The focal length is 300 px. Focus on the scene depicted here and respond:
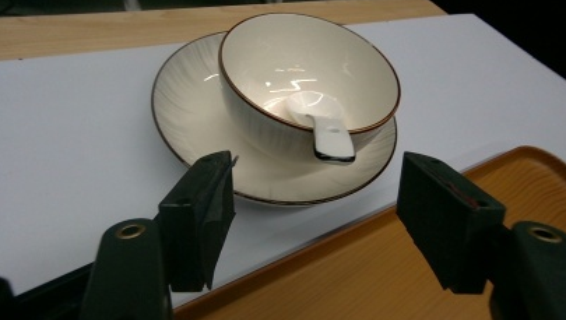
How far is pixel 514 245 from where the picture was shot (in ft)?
0.20

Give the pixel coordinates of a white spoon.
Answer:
[320, 129]

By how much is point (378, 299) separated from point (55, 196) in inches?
8.22

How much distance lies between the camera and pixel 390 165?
23.1 cm

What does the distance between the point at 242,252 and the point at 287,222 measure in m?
0.03

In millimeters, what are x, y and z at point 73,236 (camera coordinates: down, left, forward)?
(46, 124, 181)

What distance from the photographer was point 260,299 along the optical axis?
0.546ft

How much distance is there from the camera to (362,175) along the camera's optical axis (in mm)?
200

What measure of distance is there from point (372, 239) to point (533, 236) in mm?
135

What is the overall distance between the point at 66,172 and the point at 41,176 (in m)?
0.01

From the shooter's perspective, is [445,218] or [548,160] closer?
[445,218]

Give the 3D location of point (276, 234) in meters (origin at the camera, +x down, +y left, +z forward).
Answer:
(0.047, 0.004, 0.192)

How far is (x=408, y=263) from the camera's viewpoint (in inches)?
7.18

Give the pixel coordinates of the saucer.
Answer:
(201, 123)

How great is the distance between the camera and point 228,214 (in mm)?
88

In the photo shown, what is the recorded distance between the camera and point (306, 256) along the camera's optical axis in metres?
0.18

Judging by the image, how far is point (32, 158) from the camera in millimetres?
210

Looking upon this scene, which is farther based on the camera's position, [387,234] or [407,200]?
[387,234]

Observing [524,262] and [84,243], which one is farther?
[84,243]

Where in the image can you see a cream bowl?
(309, 76)
